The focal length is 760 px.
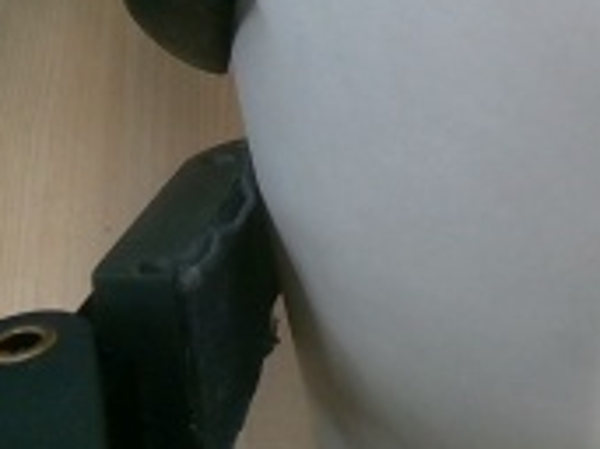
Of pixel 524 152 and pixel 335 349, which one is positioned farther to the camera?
pixel 335 349

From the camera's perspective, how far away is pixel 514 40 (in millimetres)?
59

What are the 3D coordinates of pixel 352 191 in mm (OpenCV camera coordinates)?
(5, -3, 72)

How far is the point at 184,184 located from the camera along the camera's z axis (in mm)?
90

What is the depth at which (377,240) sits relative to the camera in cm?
7.3

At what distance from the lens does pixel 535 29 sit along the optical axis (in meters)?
0.06

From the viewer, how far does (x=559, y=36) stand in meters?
0.06

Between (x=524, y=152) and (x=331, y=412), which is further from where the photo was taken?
(x=331, y=412)

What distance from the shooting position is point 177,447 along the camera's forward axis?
0.250ft

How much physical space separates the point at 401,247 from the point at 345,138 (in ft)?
0.04

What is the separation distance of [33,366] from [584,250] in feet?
0.16

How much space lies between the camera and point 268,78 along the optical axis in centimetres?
7.9

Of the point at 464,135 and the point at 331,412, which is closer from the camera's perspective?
the point at 464,135

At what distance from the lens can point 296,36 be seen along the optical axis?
3.15 inches

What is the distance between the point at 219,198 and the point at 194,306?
16 mm

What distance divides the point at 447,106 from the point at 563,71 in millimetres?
10

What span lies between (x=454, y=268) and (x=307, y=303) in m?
0.02

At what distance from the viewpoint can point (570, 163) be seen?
0.207ft

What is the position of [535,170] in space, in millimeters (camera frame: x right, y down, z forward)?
(20, -5, 64)

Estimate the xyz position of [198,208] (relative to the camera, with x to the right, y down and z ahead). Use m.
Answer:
(-0.010, -0.002, 0.083)
